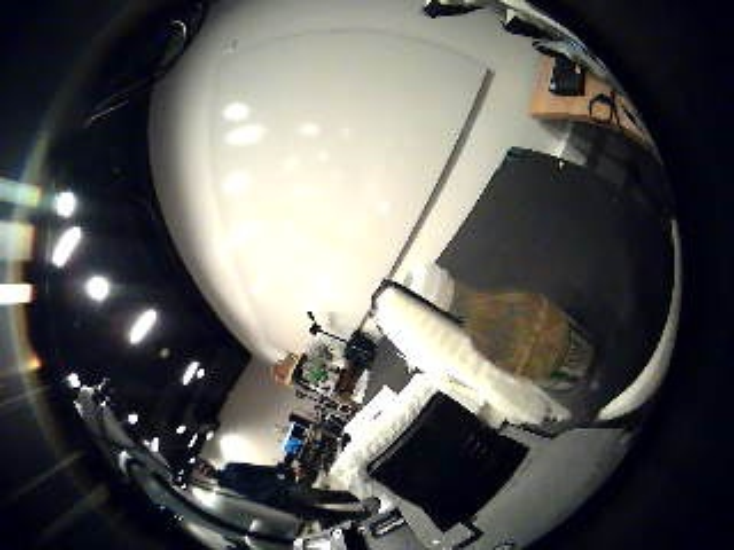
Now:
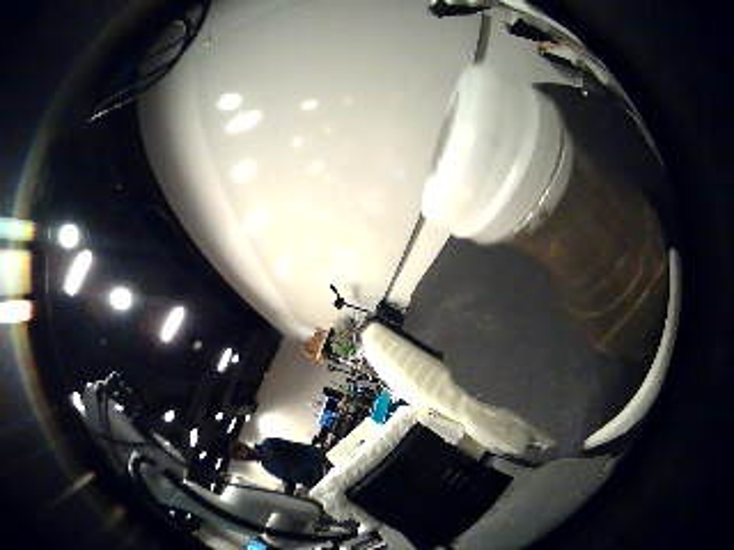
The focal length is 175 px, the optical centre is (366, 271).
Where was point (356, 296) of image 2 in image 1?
[332, 325]
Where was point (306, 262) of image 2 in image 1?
[285, 284]
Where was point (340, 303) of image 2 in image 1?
[315, 330]
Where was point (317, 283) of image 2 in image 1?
[290, 307]
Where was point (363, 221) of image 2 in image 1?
[345, 251]
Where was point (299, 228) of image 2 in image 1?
[283, 250]
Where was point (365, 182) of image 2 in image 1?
[352, 217]
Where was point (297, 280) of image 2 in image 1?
[273, 300]
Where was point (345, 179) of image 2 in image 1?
[333, 212]
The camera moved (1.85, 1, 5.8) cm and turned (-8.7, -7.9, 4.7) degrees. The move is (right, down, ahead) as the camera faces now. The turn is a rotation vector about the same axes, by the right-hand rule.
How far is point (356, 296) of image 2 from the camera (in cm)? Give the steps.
Same point in image 1: (332, 325)
Lens distortion: small
Corrected for the turn = (332, 325) rotated by (8.7, 7.9, -4.7) degrees = (361, 298)
Parallax in x = 361 - 356 = 5 px, too small to triangulate
Estimated depth ≈ 150.2 cm
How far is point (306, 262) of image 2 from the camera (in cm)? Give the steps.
Same point in image 1: (285, 284)
Lens distortion: small
Corrected for the turn = (285, 284) rotated by (8.7, 7.9, -4.7) degrees = (313, 263)
Parallax in x = 313 - 306 = 7 px, too small to triangulate
Estimated depth ≈ 135.0 cm
